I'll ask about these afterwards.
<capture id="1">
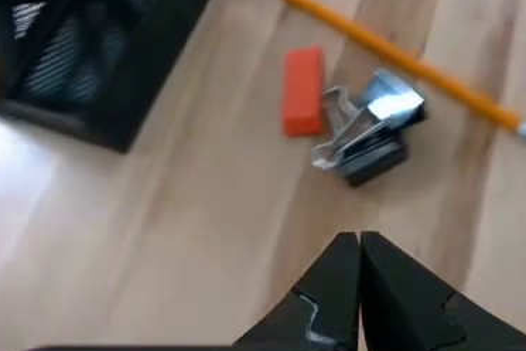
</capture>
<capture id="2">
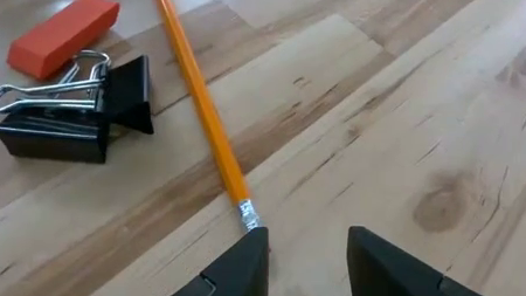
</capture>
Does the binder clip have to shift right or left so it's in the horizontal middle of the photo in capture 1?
Left.
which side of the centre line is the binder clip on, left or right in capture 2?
Left.
